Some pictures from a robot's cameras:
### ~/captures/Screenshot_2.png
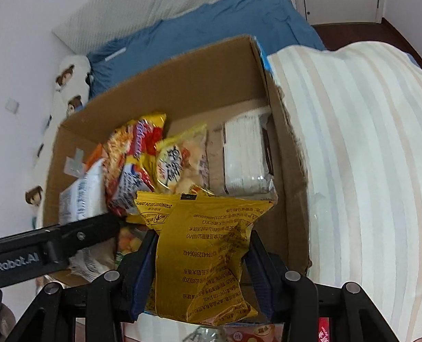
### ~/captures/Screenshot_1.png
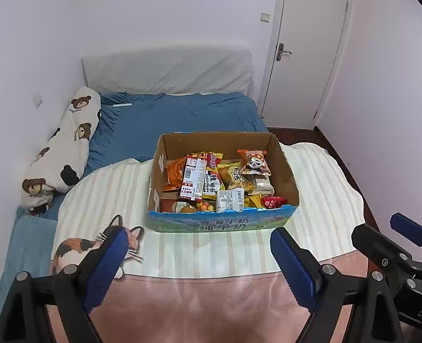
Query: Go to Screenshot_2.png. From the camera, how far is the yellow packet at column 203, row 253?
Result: 9.9 centimetres.
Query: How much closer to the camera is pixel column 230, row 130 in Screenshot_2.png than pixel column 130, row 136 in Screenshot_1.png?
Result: 103.9 centimetres.
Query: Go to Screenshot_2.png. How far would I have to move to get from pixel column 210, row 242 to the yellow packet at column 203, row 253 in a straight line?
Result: 0.7 centimetres.
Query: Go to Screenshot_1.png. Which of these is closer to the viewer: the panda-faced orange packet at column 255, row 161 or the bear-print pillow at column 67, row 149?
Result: The panda-faced orange packet.
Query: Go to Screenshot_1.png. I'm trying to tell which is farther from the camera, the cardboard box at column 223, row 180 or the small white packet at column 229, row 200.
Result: The cardboard box.
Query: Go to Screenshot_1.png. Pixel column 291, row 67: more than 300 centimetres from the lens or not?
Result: No.
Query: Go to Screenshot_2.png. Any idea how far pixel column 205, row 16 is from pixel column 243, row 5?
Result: 26.7 centimetres.
